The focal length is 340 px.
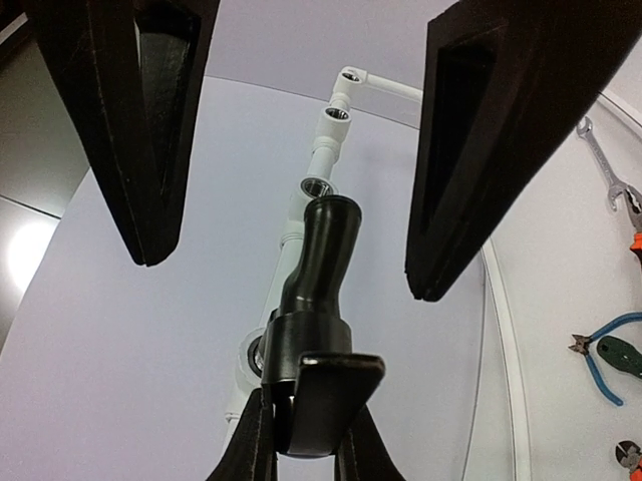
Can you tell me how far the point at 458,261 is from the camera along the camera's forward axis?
6.7 centimetres

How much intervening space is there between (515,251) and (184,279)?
61.2 cm

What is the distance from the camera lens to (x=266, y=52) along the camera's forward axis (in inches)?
29.63

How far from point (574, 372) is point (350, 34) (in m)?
0.75

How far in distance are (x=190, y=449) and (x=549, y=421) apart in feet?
1.78

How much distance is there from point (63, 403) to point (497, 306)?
31.66 inches

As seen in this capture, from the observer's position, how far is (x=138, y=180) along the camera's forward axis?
0.201ft

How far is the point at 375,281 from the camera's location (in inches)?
25.20

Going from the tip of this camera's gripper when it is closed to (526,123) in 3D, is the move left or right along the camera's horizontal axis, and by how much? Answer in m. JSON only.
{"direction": "right", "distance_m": 0.035}

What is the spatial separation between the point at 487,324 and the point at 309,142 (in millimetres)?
554

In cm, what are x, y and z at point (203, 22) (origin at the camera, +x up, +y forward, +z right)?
(5.6, 7.4, -2.8)

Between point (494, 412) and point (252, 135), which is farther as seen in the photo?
point (252, 135)

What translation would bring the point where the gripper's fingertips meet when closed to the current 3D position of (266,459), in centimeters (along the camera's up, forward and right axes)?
(0.3, -2.8, -1.0)

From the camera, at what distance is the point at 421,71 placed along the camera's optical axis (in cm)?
70.1

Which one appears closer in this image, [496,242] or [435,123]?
[435,123]

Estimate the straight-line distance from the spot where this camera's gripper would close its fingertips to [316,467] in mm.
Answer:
499

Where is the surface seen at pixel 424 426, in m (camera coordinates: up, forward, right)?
(-0.342, 0.522, 0.203)

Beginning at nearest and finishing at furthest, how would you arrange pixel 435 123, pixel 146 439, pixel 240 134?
pixel 435 123 → pixel 146 439 → pixel 240 134

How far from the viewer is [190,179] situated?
690 mm

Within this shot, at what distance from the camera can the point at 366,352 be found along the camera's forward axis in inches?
22.68

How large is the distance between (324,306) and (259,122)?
0.75 metres

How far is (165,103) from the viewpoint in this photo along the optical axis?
7.3cm

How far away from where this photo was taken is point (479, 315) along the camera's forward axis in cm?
63.3

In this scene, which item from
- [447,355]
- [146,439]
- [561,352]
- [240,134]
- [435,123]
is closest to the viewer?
[435,123]

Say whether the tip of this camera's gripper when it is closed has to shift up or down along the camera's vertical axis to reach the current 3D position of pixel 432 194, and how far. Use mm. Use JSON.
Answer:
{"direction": "up", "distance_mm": 62}

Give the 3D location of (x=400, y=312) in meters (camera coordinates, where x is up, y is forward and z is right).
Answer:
(-0.145, 0.617, 0.168)

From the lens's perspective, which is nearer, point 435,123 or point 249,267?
point 435,123
